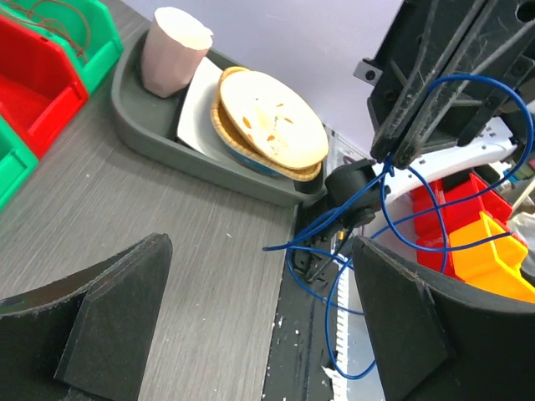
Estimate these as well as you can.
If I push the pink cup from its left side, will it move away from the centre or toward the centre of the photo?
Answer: toward the centre
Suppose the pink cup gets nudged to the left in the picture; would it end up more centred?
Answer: no
